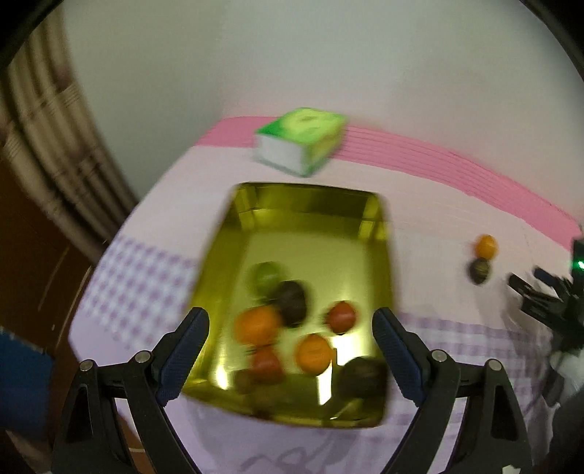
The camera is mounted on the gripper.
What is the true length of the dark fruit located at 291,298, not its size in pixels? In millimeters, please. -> 42 millimeters, roughly.
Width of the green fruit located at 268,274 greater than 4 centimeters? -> no
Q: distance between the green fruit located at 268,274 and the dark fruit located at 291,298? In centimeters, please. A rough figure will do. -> roughly 3 centimeters
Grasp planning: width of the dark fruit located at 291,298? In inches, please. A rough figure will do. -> 1 inch wide.
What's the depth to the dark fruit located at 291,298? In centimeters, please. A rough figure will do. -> Depth: 20 centimeters.
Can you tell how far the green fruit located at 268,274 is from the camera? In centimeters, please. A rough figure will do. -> It's 21 centimeters away.
